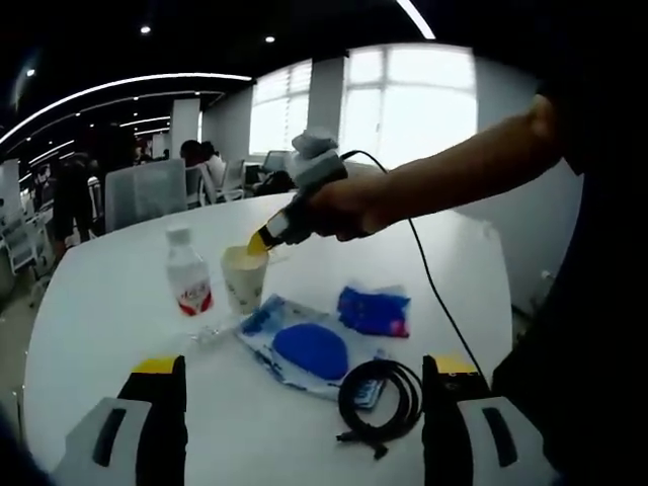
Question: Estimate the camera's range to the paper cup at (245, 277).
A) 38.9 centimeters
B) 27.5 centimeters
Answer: B) 27.5 centimeters

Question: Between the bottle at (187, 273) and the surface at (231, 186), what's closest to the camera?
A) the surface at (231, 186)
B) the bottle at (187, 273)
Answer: B) the bottle at (187, 273)

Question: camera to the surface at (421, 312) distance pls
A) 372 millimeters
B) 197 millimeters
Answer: A) 372 millimeters

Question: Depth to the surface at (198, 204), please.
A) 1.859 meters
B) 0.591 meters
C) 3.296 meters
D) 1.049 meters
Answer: A) 1.859 meters

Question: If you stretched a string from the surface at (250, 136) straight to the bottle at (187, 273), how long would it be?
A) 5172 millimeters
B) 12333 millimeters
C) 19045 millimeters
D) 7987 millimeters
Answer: A) 5172 millimeters

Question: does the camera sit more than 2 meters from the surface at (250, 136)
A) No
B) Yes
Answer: B) Yes

